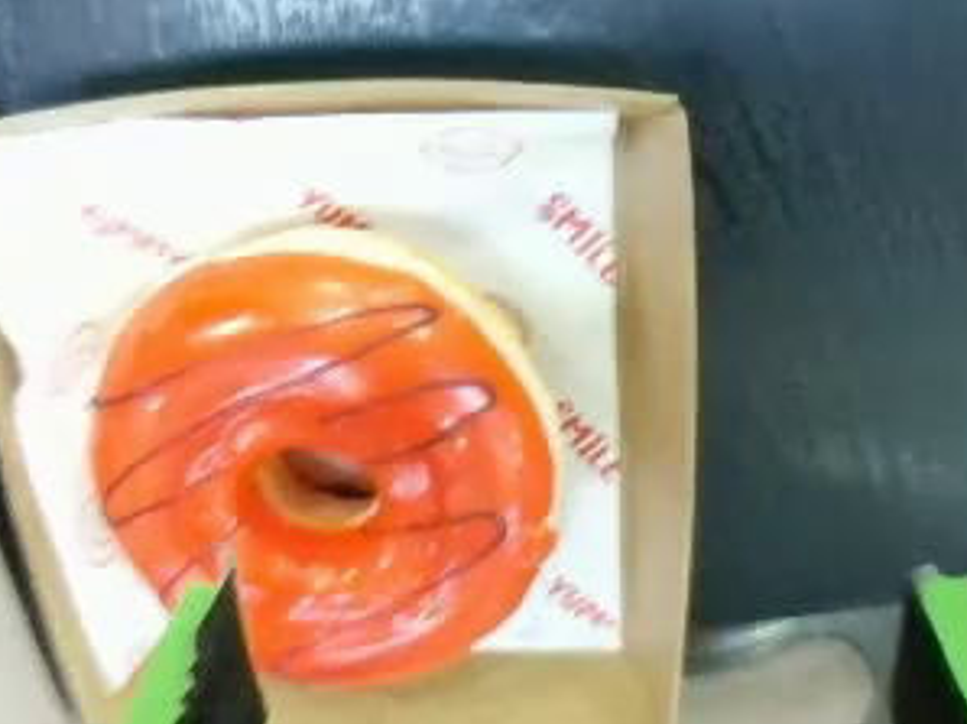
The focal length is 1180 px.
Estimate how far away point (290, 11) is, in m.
0.213
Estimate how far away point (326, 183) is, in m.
0.199
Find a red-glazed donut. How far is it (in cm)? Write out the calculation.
Location: (322, 420)
Edges: (137, 313), (522, 595)
Span in the image = sqrt((522 - 137)**2 + (595 - 313)**2) = 477 px
Physical span ~ 8.8 cm
Distance = focal length * physical span / span in the image = 1180 * 8.8 / 477 = 21.8 cm
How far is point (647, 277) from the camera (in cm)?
19.8
